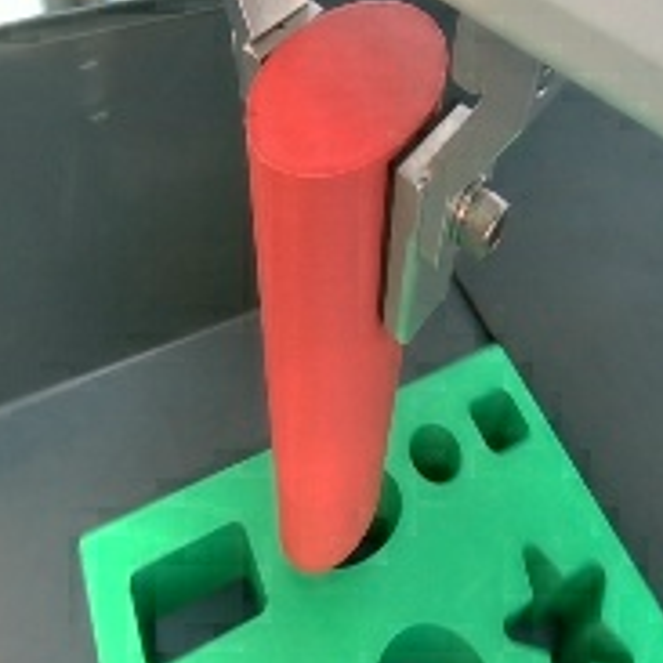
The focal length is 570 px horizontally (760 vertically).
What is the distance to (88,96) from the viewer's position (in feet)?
0.935

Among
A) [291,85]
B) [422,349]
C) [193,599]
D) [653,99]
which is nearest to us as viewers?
[653,99]

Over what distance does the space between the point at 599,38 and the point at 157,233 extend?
11.50 inches

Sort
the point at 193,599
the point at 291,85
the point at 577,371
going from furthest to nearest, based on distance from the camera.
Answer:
the point at 577,371, the point at 193,599, the point at 291,85

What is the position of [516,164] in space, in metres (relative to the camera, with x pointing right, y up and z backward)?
(0.128, 0.086, -0.397)

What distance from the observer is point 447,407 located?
0.300m

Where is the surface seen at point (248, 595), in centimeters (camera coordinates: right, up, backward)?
(-4.3, -10.3, -28.8)

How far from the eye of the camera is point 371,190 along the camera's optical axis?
0.365 feet

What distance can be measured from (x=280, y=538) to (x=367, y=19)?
0.164 meters

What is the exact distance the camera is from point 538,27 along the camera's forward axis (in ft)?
0.256

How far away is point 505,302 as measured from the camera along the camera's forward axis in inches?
15.22

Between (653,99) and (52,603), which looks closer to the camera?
(653,99)

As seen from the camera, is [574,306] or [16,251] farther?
[574,306]

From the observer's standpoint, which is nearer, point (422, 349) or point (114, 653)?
point (114, 653)

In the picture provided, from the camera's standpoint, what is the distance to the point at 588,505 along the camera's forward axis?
0.279m

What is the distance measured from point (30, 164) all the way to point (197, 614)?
0.191 meters

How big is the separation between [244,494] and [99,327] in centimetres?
13.7

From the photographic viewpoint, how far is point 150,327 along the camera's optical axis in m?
0.354

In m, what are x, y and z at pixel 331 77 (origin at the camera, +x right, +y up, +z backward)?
(0.000, 0.039, -0.117)

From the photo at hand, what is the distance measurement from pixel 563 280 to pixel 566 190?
4.5cm

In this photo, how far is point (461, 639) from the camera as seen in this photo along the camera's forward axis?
0.790 feet

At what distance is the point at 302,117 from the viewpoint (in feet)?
0.368

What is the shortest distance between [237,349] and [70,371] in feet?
0.336
